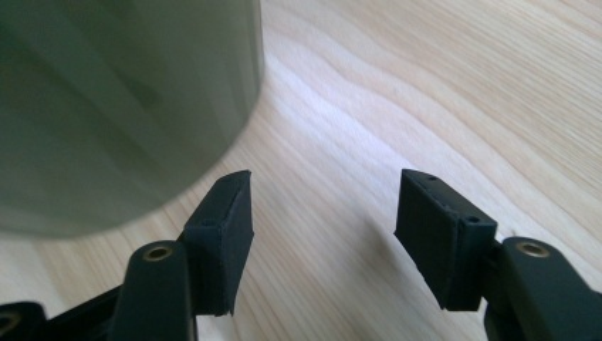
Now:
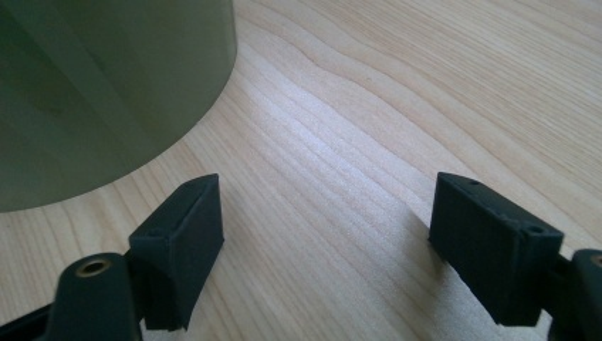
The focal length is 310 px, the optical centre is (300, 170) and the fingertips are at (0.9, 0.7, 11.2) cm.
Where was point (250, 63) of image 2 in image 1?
[279, 77]
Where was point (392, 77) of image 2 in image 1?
[419, 88]
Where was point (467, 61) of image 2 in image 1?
[494, 68]
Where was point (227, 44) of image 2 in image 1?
[257, 56]
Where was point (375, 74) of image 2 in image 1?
[402, 86]
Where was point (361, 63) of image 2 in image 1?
[387, 73]
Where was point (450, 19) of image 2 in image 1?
[477, 18]
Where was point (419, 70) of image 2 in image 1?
[445, 79]
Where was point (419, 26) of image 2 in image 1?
[445, 28]
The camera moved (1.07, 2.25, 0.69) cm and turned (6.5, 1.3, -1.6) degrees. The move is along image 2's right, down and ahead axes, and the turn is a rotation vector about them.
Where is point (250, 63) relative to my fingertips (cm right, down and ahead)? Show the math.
Match in image 1: (279, 77)
Lens distortion: small
Corrected for the turn = (279, 77) rotated by (-6.5, -1.3, 1.6) degrees = (275, 113)
Parallax in y = 113 - 63 = 50 px
Pixels from centre = 113 - 170 = -57 px
Depth = (focal length × move down - pixels from centre × move ahead) / parallax = (310 × 2.25 - (-57) × 0.69) / 50 = (697.5 - (-39.33)) / 50 = 736.83 / 50 = 14.7 cm
Right of the camera = (x - centre x) × depth / focal length = (250 - 300) × 14.7 / 310 = -2.4 cm
Down from the camera = (y - centre y) × depth / focal length = (63 - 170) × 14.7 / 310 = -5.1 cm
Offset = (right, down, depth) - fingertips = (-2.4, -5.1, 14.7) - (0.9, 0.7, 11.2) = (-3.3, -5.8, 3.5) cm
Would the fingertips close on that exact spot? no
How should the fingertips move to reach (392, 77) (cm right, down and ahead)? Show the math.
Match in image 1: (419, 88)
Lens distortion: small
Corrected for the turn = (419, 88) rotated by (-6.5, -1.3, 1.6) degrees = (410, 128)
Parallax in y = 128 - 77 = 51 px
Pixels from centre = 128 - 170 = -42 px
Depth = (focal length × move down - pixels from centre × move ahead) / parallax = (310 × 2.25 - (-42) × 0.69) / 51 = (697.5 - (-28.98)) / 51 = 726.48 / 51 = 14.2 cm
Right of the camera = (x - centre x) × depth / focal length = (392 - 300) × 14.2 / 310 = 4.2 cm
Down from the camera = (y - centre y) × depth / focal length = (77 - 170) × 14.2 / 310 = -4.3 cm
Offset = (right, down, depth) - fingertips = (4.2, -4.3, 14.2) - (0.9, 0.7, 11.2) = (3.3, -5.0, 3.0) cm
Would the fingertips close on that exact spot? no
